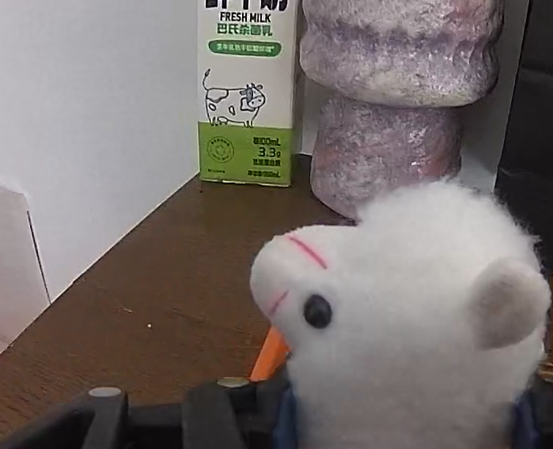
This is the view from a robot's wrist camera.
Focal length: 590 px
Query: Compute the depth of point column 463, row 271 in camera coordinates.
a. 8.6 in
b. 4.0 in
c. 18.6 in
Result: b
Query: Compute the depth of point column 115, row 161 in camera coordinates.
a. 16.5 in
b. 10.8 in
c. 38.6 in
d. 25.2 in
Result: d
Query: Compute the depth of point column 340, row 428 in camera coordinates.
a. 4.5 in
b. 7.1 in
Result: a
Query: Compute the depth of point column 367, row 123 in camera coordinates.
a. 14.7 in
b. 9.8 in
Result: a
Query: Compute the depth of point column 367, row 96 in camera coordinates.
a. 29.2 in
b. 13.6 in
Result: b
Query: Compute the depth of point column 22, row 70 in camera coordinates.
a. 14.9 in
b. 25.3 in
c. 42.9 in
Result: b
